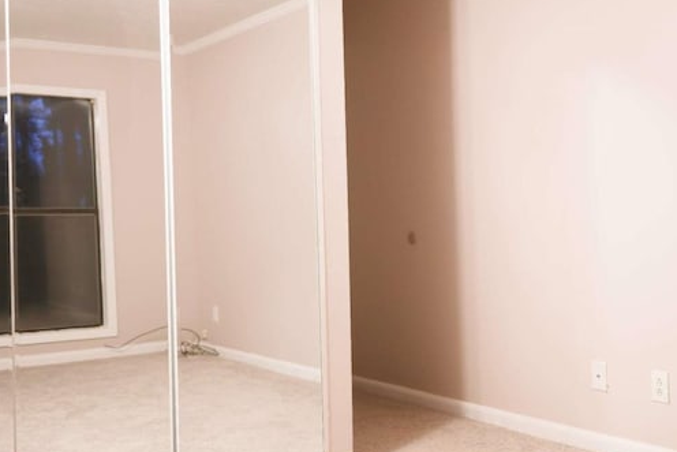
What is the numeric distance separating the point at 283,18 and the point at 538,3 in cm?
120

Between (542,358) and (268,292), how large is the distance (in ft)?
4.34

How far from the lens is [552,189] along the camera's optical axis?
3.67 m

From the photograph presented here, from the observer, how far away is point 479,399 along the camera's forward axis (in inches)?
160

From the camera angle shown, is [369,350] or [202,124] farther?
[369,350]

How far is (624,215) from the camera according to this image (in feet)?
11.0

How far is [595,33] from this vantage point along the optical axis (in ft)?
11.3

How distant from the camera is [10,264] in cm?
273

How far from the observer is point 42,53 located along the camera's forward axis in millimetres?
2794

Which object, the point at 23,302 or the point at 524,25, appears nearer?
the point at 23,302

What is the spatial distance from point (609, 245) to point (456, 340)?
1059mm

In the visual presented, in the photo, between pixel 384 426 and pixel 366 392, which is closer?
pixel 384 426

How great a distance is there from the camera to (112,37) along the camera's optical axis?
294 cm

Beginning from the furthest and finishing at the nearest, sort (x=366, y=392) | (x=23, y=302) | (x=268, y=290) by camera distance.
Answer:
(x=366, y=392) → (x=268, y=290) → (x=23, y=302)

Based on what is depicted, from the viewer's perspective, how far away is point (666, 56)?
10.4 ft

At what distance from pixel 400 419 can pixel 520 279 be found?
3.02 feet

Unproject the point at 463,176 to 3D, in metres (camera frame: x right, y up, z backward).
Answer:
(0.61, 0.24, -4.13)

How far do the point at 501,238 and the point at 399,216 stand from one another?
760 millimetres

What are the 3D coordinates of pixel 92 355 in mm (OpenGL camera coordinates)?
(-837, -441, -2919)

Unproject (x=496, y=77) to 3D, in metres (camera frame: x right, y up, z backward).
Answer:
(0.74, 0.70, -3.92)

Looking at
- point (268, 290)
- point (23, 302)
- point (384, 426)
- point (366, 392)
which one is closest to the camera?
point (23, 302)

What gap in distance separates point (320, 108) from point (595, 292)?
4.53 ft

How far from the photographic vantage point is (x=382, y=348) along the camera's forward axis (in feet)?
15.4
